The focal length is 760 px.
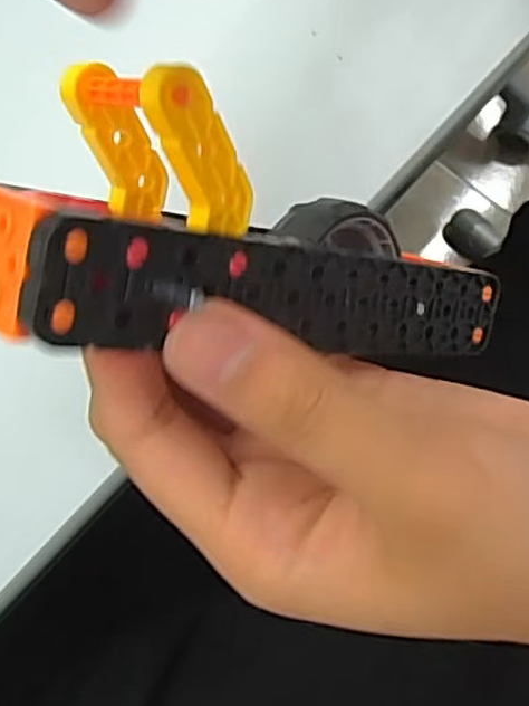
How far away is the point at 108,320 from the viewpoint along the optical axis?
139 mm

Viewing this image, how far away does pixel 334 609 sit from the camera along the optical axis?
172 millimetres

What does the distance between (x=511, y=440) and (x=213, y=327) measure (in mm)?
70

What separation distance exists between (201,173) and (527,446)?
9.2 centimetres

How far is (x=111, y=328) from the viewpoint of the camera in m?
0.140

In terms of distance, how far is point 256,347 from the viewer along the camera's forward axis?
14.8 cm

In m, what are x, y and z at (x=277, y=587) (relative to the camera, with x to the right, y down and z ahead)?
(0.003, 0.050, 0.171)

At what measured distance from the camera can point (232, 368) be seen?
0.481 ft

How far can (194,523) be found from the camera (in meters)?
0.172

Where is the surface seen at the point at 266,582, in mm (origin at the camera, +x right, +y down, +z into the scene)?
(0, 49, 171)

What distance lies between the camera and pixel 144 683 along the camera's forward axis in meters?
0.337

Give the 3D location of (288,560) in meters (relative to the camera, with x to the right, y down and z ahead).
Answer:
(0.005, 0.044, 0.170)

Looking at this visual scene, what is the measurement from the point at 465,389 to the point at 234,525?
7.5 centimetres

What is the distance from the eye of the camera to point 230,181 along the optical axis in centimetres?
15.8

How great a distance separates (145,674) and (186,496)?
20.0 cm

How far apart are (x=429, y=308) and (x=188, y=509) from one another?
8.7 centimetres

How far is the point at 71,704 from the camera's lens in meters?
0.334
